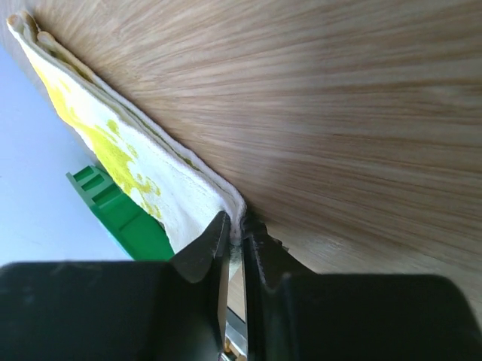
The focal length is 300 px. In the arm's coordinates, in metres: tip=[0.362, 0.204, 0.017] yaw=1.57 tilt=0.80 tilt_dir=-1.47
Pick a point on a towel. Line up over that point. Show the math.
Towel: pixel (160, 173)
Spot straight below the gripper: (242, 210)
Error right in the picture ≈ -0.057 m
Error up in the picture ≈ -0.010 m, after correcting for the viewing angle (in raw pixels, the point is above the landing spot)
Picture right, in the arm's axes = (cos(yaw), sin(yaw)) = (cos(1.57), sin(1.57)) = (0.001, 1.000)
Picture up, in the arm's axes = (-sin(yaw), cos(yaw)) = (-1.000, 0.001)
Move = error right × picture right + error up × picture up = -0.057 × (0.001, 1.000) + (-0.010) × (-1.000, 0.001) = (0.010, -0.057) m
Target = tip + move = (0.362, 0.204) + (0.010, -0.057) = (0.372, 0.147) m
Distance to move = √(0.010² + (-0.057)²) = 0.058 m
Already lined up (within 0.02 m)? 0.058 ≥ 0.02, so no
